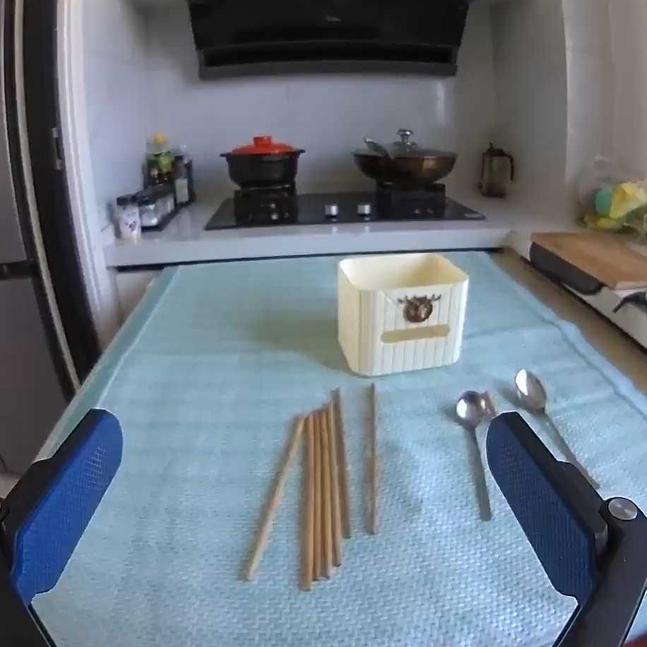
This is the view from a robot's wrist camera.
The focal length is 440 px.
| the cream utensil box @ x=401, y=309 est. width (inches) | 7 |
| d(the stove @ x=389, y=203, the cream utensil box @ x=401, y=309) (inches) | 30 |
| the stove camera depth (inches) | 49 |
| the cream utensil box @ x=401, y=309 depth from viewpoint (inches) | 21 |
